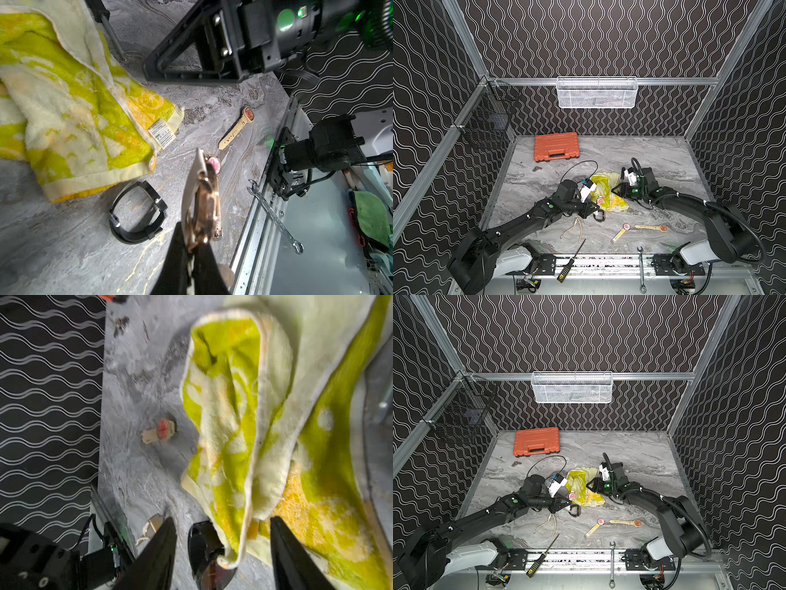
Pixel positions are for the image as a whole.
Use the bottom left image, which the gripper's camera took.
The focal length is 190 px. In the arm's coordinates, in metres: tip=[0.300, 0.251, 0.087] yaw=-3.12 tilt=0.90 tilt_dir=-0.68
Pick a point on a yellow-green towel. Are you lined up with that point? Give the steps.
Yellow-green towel: pixel (254, 407)
Spot straight below the gripper: (295, 494)
Offset right in the image: about -0.021 m
Offset up in the image: about 0.064 m
Image right, in the arm's axes = (cos(yaw), sin(yaw)) = (cos(-3.12), sin(-3.12)) = (-1.000, -0.022)
Image up, in the arm's axes = (-sin(yaw), cos(yaw)) = (0.022, -1.000)
Move = offset right * image right + offset up * image up = -0.021 * (-1.000, -0.022) + 0.064 * (0.022, -1.000) = (0.022, -0.064) m
New position = tip + move = (0.300, 0.251) + (0.022, -0.064) = (0.322, 0.187) m
Length of the move = sqrt(0.022^2 + (-0.064)^2) = 0.068 m
Lined up (within 0.02 m)? 0.068 >= 0.02, so no
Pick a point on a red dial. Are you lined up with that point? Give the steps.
Red dial: pixel (162, 429)
Spot straight below the gripper: (295, 494)
Offset right in the image: about -0.191 m
Offset up in the image: about 0.051 m
Image right, in the arm's axes = (cos(yaw), sin(yaw)) = (cos(-3.12), sin(-3.12)) = (-1.000, -0.022)
Image up, in the arm's axes = (-sin(yaw), cos(yaw)) = (0.022, -1.000)
Move = offset right * image right + offset up * image up = -0.191 * (-1.000, -0.022) + 0.051 * (0.022, -1.000) = (0.192, -0.047) m
New position = tip + move = (0.300, 0.251) + (0.192, -0.047) = (0.492, 0.204) m
Length of the move = sqrt(0.192^2 + (-0.047)^2) = 0.198 m
Lined up (within 0.02 m)? 0.198 >= 0.02, so no
